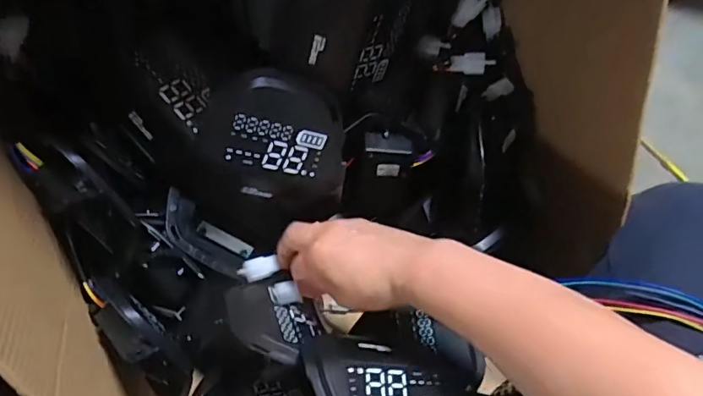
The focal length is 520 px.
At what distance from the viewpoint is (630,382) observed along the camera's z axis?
0.250 meters

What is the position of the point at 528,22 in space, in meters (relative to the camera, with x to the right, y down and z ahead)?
(0.156, -0.155, 0.456)

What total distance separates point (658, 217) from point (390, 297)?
0.204 m

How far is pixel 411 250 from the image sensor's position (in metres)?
0.371

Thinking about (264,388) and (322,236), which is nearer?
(322,236)

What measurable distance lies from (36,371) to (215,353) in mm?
153

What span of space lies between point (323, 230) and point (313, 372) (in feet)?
0.377

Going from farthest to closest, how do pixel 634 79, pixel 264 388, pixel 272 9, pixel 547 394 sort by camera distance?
pixel 264 388 > pixel 272 9 > pixel 634 79 > pixel 547 394

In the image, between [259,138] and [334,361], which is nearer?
[334,361]

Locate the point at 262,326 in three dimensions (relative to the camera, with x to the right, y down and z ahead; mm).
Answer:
(-71, 101, 409)

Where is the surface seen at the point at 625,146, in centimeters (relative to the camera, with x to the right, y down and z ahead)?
(19.6, -3.7, 36.9)

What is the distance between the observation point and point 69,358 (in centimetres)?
39.9

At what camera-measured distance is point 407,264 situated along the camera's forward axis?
1.196 ft

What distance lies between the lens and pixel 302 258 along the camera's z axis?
0.415 meters

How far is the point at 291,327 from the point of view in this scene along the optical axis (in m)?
0.421

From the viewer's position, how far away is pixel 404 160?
48.4 cm

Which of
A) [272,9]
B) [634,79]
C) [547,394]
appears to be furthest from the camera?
[272,9]

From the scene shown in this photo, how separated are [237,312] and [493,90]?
0.300 metres

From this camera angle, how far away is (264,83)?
407mm

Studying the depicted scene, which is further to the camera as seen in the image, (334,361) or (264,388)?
(264,388)

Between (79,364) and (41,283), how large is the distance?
71 millimetres

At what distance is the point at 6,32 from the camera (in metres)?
0.377

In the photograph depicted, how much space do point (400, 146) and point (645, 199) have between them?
20.4cm
